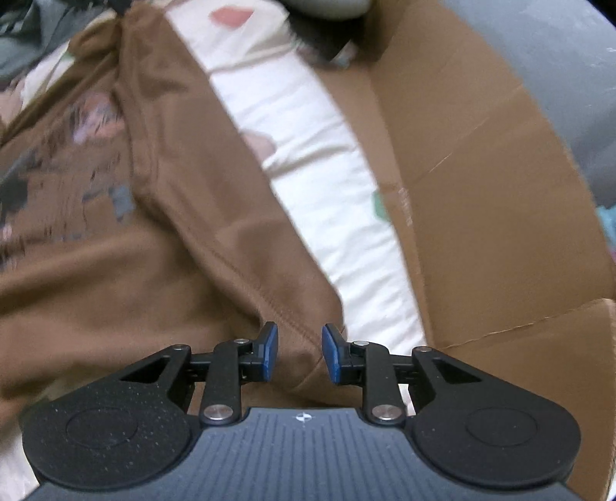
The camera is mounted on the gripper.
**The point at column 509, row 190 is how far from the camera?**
21.3 cm

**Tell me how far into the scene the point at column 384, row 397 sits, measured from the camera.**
6.1 cm

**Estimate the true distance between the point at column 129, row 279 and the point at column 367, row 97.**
45.4 cm

